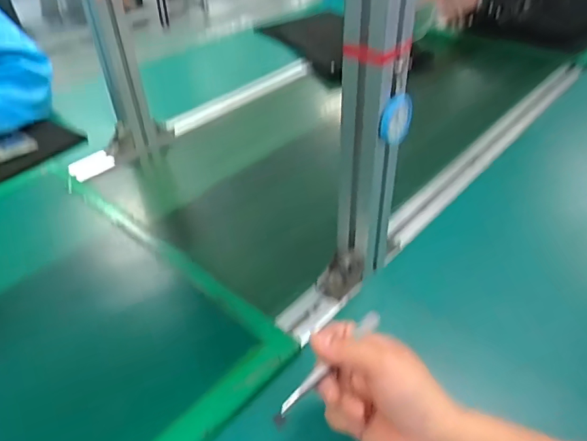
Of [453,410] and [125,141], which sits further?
[125,141]

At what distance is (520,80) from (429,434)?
2.830 feet

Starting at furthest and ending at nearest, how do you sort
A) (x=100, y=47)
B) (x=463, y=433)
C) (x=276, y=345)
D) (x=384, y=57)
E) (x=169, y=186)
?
(x=169, y=186)
(x=100, y=47)
(x=276, y=345)
(x=384, y=57)
(x=463, y=433)

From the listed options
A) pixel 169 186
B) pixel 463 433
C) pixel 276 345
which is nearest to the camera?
pixel 463 433

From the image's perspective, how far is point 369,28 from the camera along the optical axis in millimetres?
362

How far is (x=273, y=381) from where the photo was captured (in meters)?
0.429

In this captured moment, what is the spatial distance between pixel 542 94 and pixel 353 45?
2.167ft

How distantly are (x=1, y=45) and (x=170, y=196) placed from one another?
36.6 centimetres

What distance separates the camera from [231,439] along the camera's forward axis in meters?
0.382

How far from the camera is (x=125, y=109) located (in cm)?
72.3

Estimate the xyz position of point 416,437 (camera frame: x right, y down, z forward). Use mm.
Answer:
(81, 144, 311)

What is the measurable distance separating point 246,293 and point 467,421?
48.2cm

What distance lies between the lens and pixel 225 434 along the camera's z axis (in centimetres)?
38.6

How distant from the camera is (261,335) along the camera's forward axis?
1.499 feet

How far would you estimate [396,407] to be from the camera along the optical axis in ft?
1.049

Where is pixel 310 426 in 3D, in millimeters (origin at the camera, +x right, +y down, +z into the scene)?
(14, 170, 388)

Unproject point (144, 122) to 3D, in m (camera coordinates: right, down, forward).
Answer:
(-0.237, -0.156, 0.747)

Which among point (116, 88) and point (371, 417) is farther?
point (116, 88)

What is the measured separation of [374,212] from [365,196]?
2.2 cm

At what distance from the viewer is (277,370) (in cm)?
43.0

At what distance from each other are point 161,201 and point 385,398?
0.561m

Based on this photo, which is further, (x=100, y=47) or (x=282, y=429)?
(x=100, y=47)

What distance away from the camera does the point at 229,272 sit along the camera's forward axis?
757 mm
